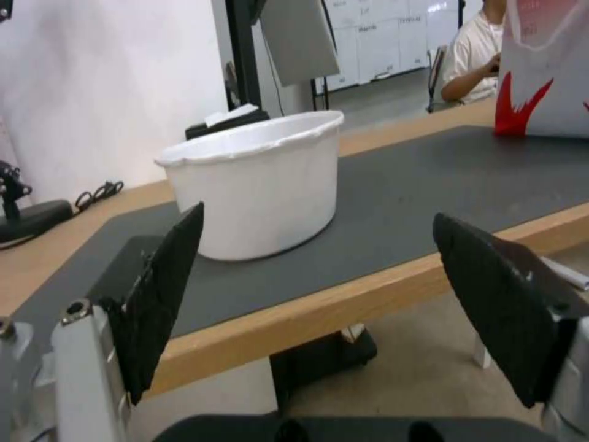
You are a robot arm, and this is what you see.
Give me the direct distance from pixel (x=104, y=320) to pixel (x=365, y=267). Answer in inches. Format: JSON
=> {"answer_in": 9}
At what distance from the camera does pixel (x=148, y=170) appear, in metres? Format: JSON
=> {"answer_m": 0.80}
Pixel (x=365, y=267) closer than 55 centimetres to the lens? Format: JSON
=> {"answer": true}
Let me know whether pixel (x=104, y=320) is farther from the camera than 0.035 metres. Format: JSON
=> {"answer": true}
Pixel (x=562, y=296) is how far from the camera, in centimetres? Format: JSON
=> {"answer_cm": 8}
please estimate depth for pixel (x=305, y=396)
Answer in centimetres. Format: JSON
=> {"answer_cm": 119}
